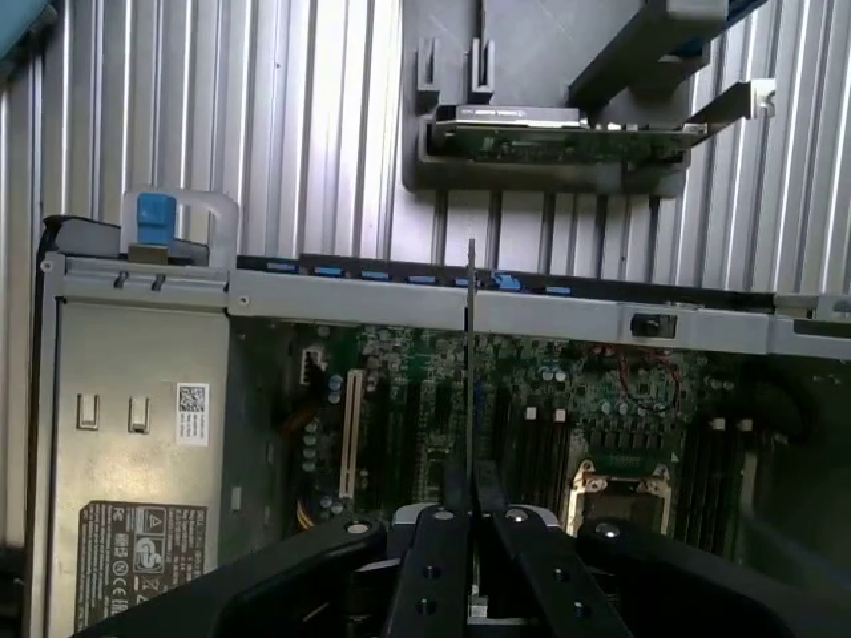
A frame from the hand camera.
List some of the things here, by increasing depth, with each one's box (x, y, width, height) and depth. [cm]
- open metal computer chassis: [27, 250, 824, 387]; 20.5 cm
- green expansion card: [285, 326, 466, 228]; 37.7 cm

